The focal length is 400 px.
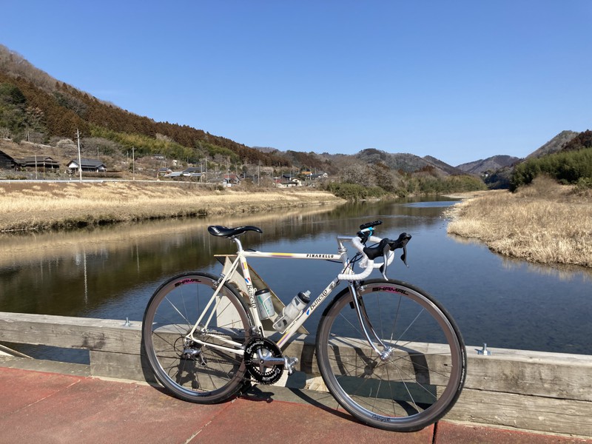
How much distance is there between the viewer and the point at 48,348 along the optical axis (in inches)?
262

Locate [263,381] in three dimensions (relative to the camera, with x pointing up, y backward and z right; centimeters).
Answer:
(-98, -245, -20)

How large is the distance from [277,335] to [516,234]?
15731mm

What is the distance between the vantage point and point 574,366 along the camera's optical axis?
1987 millimetres

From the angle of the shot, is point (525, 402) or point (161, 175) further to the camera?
point (161, 175)

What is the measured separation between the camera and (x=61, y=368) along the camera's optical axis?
308 centimetres

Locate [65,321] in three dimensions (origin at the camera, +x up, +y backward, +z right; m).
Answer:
(-0.75, -2.98, -1.73)

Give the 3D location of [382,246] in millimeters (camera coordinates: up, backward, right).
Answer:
(-137, -2197, 477)

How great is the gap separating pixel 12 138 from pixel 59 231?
218ft

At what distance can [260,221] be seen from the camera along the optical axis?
29.1 m

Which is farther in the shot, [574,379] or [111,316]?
[111,316]

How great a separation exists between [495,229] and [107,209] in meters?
24.4

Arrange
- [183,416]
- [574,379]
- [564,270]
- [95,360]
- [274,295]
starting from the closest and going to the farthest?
[574,379], [183,416], [95,360], [274,295], [564,270]

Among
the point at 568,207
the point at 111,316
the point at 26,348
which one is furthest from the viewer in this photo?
the point at 568,207

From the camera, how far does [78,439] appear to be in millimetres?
2168

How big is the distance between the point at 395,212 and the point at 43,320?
38224mm

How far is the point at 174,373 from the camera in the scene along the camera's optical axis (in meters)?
2.75

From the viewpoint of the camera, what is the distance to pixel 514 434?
6.77ft

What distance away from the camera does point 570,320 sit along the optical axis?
305 inches

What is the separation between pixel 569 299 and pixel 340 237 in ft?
29.5

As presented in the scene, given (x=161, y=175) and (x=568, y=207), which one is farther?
(x=161, y=175)

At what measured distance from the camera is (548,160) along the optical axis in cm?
4016

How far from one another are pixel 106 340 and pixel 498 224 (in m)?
20.1
